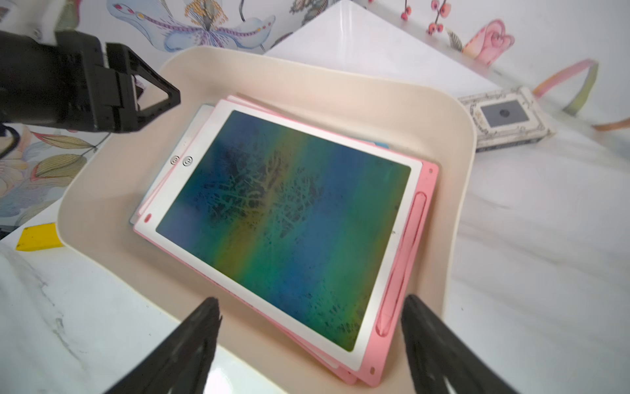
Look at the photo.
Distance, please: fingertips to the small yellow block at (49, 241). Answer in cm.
40.2 centimetres
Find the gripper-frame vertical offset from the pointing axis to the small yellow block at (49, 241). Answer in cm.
10.3 centimetres down
